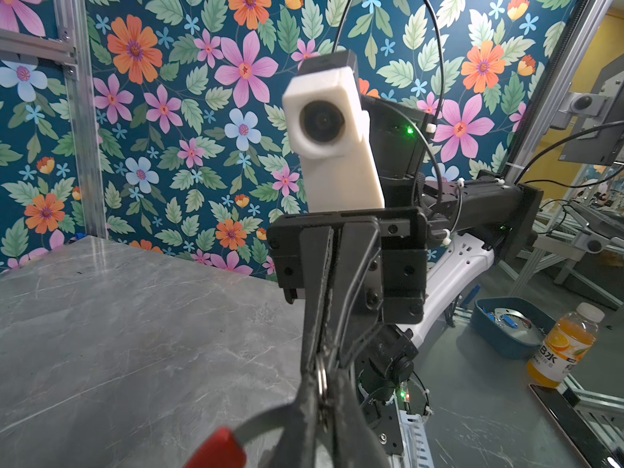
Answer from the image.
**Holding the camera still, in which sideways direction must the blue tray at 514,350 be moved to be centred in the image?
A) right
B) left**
B)

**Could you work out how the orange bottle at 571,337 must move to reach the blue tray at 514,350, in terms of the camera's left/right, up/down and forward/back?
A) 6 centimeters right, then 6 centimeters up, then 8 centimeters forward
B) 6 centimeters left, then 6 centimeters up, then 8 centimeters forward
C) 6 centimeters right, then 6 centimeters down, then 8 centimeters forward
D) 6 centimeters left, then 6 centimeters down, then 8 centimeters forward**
D)

